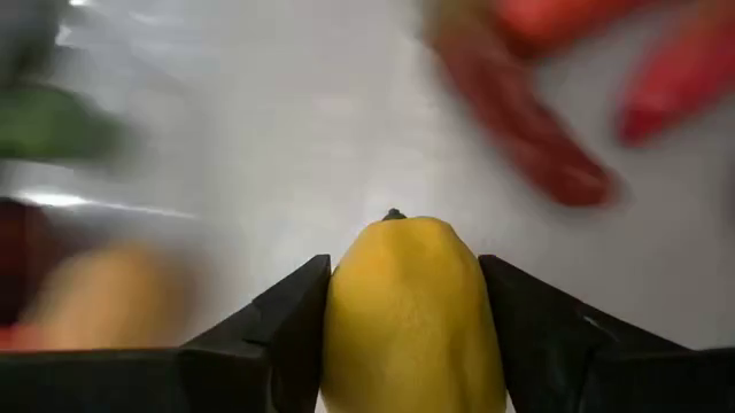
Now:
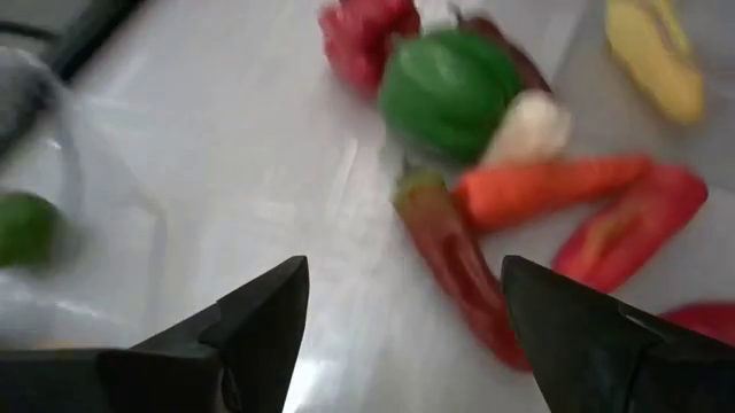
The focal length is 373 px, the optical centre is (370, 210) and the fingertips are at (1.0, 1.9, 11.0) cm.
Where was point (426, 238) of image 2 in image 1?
[461, 71]
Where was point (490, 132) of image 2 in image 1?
out of view
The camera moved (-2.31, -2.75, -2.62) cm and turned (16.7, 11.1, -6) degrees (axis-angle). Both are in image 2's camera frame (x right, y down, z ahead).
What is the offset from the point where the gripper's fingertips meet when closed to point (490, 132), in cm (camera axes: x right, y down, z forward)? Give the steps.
In image 1: out of view, so can't triangulate
Estimated depth: about 23.0 cm
Right of the camera = (x - centre x) * depth / focal length = (490 - 370) * 23.0 / 373 = 7.4 cm
Down from the camera = (y - centre y) * depth / focal length = (132 - 210) * 23.0 / 373 = -4.8 cm
From the fingertips = (right, down, depth) - fingertips = (7.4, -4.8, 23.0) - (1.0, 1.9, 11.0) = (6.4, -6.7, 12.0) cm
Is that point where the fingertips would close? no
